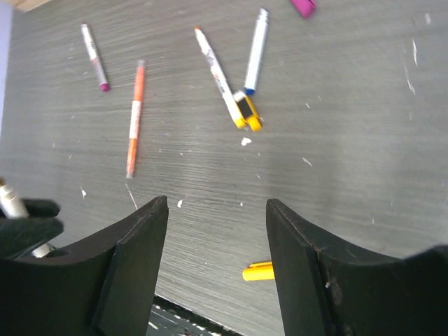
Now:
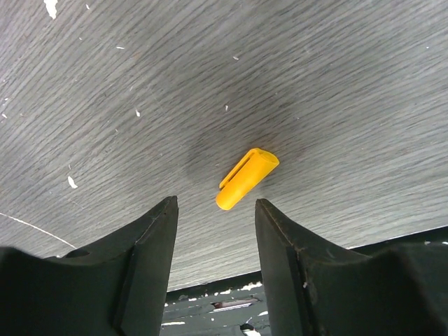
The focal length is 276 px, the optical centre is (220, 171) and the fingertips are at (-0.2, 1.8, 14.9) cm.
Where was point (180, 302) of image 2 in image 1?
[168, 312]
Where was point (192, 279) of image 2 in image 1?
[189, 304]
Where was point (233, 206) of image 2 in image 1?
[249, 280]
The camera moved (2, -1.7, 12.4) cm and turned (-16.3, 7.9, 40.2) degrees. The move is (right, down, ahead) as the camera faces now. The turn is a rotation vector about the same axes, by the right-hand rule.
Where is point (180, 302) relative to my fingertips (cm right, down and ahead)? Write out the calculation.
Match in image 1: (168, 312)
Lens distortion: small
Without the rotation = (168, 312) rotated by (16.3, -7.9, -40.2) degrees = (208, 242)
Parallax in y = 242 − 302 = -60 px
Pixels from centre = 242 − 171 = 71 px
Depth = (focal length × move down − pixels from centre × move ahead) ÷ parallax = (276 × (-1.7) − 71 × 12.4) ÷ (-60) = (-469.2 − 880.4) ÷ (-60) = -1349.6 ÷ (-60) = 22.5 cm
Right of the camera = (x − centre x) × depth ÷ focal length = (180 − 220) × 22.5 ÷ 276 = -3.3 cm
Down from the camera = (y − centre y) × depth ÷ focal length = (302 − 171) × 22.5 ÷ 276 = 10.7 cm
From the fingertips = (right, down, depth) − fingertips = (-3.3, 10.7, 22.5) − (-0.2, 1.8, 14.9) = (-3.1, 8.9, 7.6) cm
Between the fingers? no
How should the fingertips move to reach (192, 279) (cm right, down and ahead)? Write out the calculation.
Match in image 1: (189, 304)
Lens distortion: small
Without the rotation = (189, 304) rotated by (16.3, -7.9, -40.2) degrees = (218, 225)
Parallax in y = 225 − 279 = -54 px
Pixels from centre = 225 − 171 = 54 px
Depth = (focal length × move down − pixels from centre × move ahead) ÷ parallax = (276 × (-1.7) − 54 × 12.4) ÷ (-54) = (-469.2 − 669.6) ÷ (-54) = -1138.8 ÷ (-54) = 21.1 cm
Right of the camera = (x − centre x) × depth ÷ focal length = (192 − 220) × 21.1 ÷ 276 = -2.1 cm
Down from the camera = (y − centre y) × depth ÷ focal length = (279 − 171) × 21.1 ÷ 276 = 8.3 cm
From the fingertips = (right, down, depth) − fingertips = (-2.1, 8.3, 21.1) − (-0.2, 1.8, 14.9) = (-1.9, 6.5, 6.2) cm
Between the fingers? no
